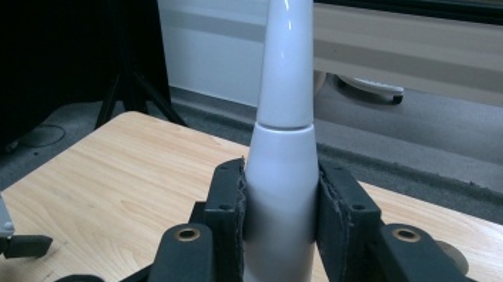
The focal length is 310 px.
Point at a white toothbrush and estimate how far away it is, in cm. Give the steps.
Pixel: (282, 208)
Endpoints: (245, 164), (317, 166)
Size in pixels = sqrt((317 - 245)**2 + (166 - 164)**2) = 72 px
Physical size ~ 2.1 cm
Distance = focal length * physical size / size in pixels = 310 * 2.1 / 72 = 9.0 cm
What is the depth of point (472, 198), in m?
1.180
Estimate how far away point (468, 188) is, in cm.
121.8
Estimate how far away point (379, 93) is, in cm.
165.4
